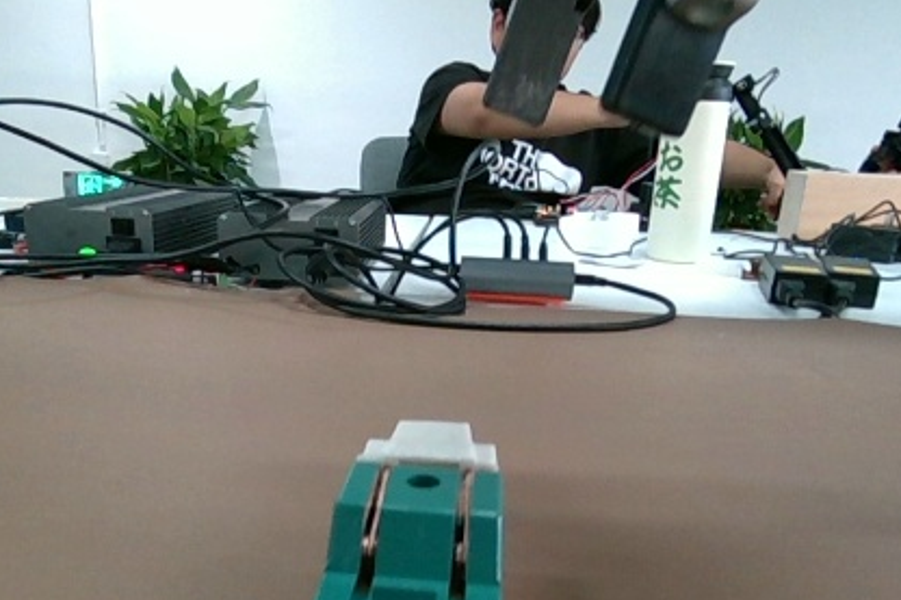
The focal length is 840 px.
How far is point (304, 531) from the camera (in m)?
0.294
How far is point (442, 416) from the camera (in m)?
0.408
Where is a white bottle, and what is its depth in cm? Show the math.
Position in the image: (687, 159)
Opposite edges: (657, 156), (719, 165)
Apparent span = sqrt((719 - 657)^2 + (165 - 156)^2) = 63 px
Actual span: about 6.8 cm
Depth = focal length * actual span / apparent span = 840 * 6.8 / 63 = 90.7 cm
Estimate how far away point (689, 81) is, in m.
0.272
